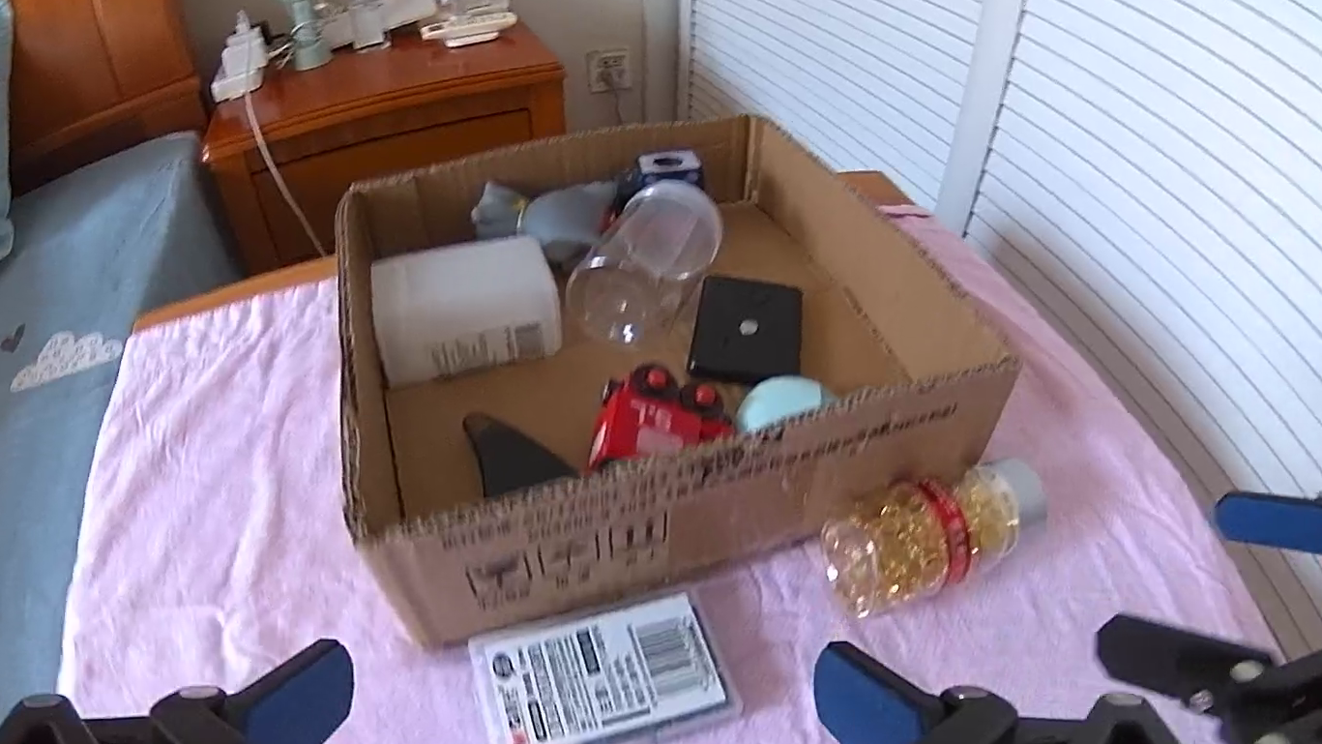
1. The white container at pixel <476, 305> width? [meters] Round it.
approx. 0.08 meters
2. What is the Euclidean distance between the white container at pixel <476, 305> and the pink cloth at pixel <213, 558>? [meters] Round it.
approx. 0.17 meters
